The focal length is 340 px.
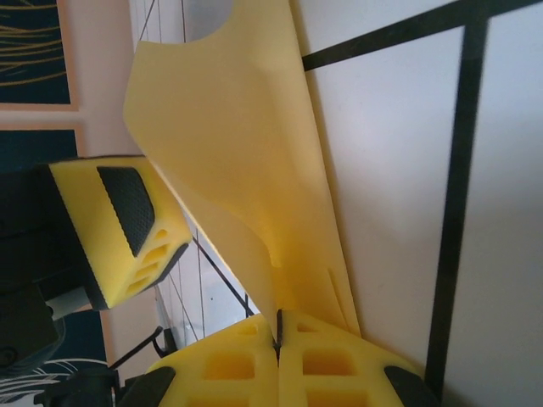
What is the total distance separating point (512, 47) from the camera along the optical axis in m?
0.044

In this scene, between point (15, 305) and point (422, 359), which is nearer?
point (422, 359)

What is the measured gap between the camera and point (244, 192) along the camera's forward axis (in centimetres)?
9.3

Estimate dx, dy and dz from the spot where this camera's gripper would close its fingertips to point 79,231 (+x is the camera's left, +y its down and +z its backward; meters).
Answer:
(0.068, -0.026, -0.021)

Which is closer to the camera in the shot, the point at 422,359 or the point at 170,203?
the point at 422,359

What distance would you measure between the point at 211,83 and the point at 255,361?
73 mm

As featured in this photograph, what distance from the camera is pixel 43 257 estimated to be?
0.125 m

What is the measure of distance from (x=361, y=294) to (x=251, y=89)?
0.202ft

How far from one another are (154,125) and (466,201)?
7.1 centimetres

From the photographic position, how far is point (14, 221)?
119mm

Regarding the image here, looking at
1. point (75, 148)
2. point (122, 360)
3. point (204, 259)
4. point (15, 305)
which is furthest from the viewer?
point (75, 148)

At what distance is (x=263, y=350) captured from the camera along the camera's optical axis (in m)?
0.069

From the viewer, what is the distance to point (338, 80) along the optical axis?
0.078 m

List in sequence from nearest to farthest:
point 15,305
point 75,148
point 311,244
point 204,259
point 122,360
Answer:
point 311,244, point 15,305, point 204,259, point 122,360, point 75,148

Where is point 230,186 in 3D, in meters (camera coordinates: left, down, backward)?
(0.011, -0.006, -0.091)

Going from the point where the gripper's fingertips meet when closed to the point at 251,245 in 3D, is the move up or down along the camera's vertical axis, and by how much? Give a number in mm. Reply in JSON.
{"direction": "up", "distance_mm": 25}

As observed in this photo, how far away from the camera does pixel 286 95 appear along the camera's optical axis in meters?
0.088

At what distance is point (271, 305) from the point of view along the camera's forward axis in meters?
0.082

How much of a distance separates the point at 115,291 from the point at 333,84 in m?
0.098

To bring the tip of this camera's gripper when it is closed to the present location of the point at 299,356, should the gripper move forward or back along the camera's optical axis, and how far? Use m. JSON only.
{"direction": "back", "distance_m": 0.026}

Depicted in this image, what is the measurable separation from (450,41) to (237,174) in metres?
0.057

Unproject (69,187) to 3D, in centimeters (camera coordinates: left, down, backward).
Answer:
(6.6, -0.6, -10.8)

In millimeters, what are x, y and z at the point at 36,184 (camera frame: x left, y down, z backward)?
(85, -8, -120)

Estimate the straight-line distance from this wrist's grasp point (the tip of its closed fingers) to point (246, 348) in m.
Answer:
0.024

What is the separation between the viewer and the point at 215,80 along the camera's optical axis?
0.310 ft

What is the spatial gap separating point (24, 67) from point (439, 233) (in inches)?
27.05

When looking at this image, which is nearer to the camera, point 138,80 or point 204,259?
point 138,80
